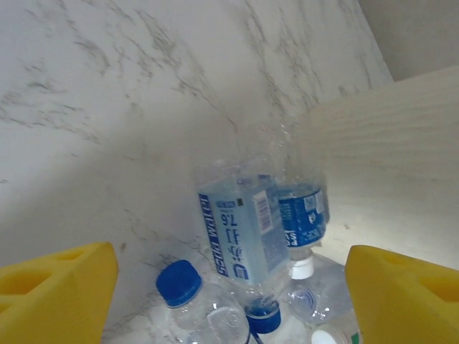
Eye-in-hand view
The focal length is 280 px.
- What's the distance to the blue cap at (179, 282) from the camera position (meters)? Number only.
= 0.201
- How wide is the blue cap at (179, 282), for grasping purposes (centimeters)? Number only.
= 2.9
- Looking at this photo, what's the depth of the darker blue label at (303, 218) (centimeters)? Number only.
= 25.4
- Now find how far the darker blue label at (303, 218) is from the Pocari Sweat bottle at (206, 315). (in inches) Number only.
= 4.8
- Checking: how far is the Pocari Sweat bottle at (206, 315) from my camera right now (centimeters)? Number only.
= 24.9
